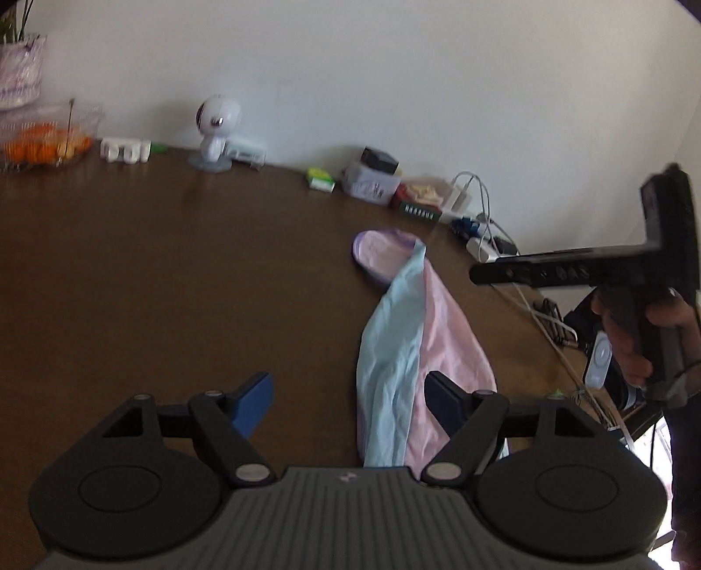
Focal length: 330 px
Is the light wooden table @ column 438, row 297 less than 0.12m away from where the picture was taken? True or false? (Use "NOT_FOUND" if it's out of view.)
NOT_FOUND

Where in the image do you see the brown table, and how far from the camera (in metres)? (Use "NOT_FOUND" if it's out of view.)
column 154, row 272, 0.287m

